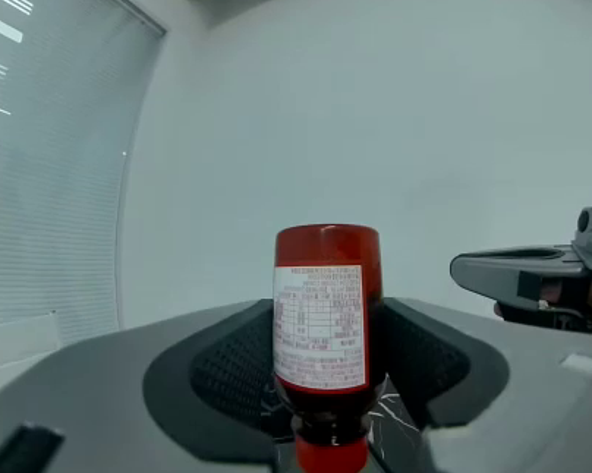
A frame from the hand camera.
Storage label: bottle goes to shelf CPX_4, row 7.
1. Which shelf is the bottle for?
Shelf CPX_4.
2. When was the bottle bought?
The photo can't tell me that.
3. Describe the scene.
A dark bottle with a printed white label appears upside down between two black gripper pads. Behind it is a plain pale wall, with window blinds on the left. Part of a grey and black mechanical device shows on the right.
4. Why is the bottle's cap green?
The cap isn't green; it's red.
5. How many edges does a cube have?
Twelve.
6. Out of the small bottle located at 326,315 and the surface at 156,311, which one is the farther away?
the surface at 156,311
